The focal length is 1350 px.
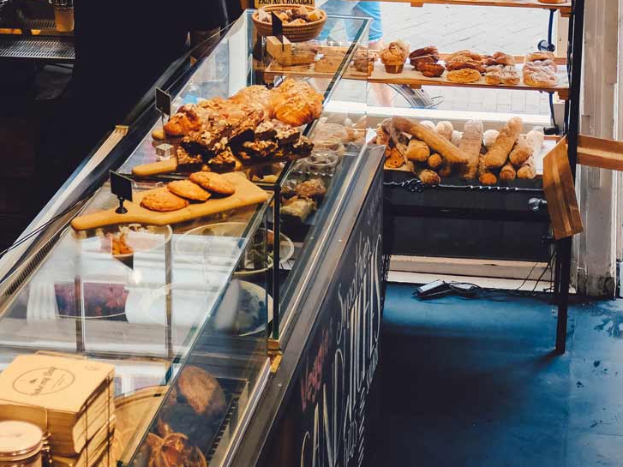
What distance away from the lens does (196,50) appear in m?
4.11

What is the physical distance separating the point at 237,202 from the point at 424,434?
2.02m

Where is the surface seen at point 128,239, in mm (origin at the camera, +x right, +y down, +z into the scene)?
(-377, 13, 2783)

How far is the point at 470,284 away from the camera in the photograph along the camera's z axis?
5908 millimetres

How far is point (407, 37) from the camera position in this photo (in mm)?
8596

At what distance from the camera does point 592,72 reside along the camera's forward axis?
5564mm

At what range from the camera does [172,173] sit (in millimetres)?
3156

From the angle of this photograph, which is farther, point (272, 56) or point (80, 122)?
point (80, 122)

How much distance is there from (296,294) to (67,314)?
0.94 meters

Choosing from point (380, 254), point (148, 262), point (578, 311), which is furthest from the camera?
point (578, 311)

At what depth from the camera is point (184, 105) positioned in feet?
11.6

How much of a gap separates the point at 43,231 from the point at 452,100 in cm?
487

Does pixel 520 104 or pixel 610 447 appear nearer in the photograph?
pixel 610 447

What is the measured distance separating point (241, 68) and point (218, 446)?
1.62 metres

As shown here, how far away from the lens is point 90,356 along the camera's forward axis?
2.39m

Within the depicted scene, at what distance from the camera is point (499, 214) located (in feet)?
17.7

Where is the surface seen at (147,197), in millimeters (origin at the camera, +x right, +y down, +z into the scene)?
(-357, -78, 2941)

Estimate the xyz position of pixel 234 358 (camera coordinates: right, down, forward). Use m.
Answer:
(-0.16, 0.26, 2.83)

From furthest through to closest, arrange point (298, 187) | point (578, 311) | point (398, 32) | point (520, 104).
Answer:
1. point (398, 32)
2. point (520, 104)
3. point (578, 311)
4. point (298, 187)

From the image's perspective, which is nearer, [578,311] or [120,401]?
[120,401]

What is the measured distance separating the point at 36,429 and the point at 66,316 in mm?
590

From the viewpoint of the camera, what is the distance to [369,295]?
14.0 feet

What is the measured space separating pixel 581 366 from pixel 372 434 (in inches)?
41.7
